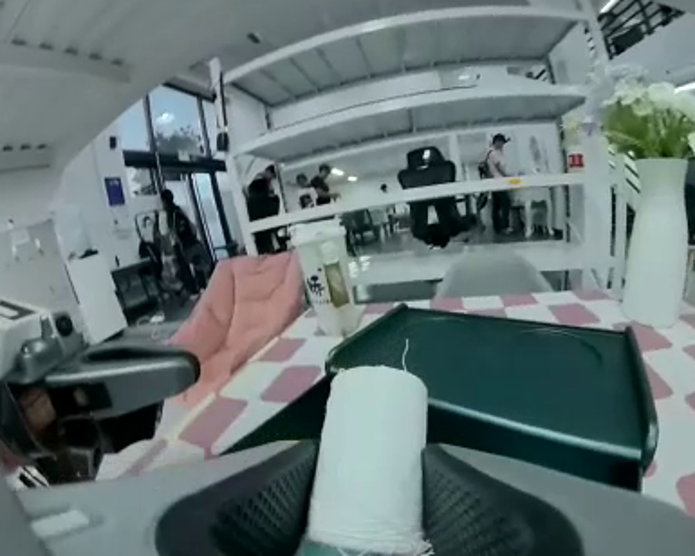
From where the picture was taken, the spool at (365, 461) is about 7.8 centimeters away.
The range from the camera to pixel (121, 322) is 307.7 centimeters.
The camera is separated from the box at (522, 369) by 17.2 centimeters.
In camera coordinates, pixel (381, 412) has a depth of 8.9 centimeters.
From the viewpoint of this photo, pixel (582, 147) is 114.2 centimeters away.
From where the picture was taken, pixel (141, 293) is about 379.7 centimeters away.
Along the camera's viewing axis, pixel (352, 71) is 151.6 centimeters out.
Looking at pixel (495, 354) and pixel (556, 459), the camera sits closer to pixel (556, 459).
